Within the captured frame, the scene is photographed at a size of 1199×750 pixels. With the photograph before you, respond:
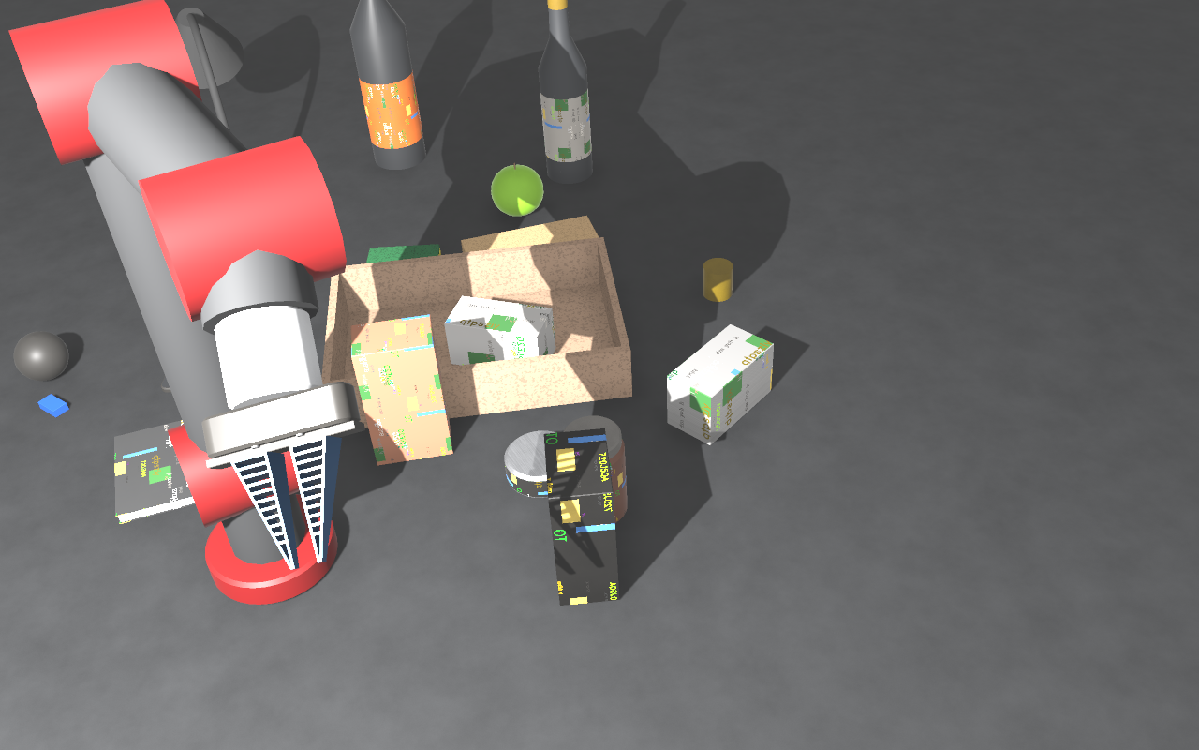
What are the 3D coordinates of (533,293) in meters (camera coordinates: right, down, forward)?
(-0.095, -0.116, 1.630)

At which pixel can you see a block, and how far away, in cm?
(53, 405), 147.7 cm

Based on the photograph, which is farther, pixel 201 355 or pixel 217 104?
pixel 217 104

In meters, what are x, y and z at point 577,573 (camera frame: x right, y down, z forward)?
(-0.023, 0.203, 1.168)

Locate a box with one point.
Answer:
(719, 383)

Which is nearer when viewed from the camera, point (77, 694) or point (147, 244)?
point (147, 244)

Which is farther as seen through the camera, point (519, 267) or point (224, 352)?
point (519, 267)

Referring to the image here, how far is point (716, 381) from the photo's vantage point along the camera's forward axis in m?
1.348

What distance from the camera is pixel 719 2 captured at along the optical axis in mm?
2419

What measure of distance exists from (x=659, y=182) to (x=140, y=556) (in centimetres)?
99.1

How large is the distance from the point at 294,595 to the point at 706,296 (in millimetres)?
704

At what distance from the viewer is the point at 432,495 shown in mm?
1333

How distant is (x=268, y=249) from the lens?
78.9 cm

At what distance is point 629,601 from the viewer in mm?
1199

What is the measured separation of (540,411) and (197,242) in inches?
28.09

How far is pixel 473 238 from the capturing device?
5.530 feet

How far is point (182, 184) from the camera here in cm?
77.6

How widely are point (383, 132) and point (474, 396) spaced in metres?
0.668

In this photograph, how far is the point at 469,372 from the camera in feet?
4.574
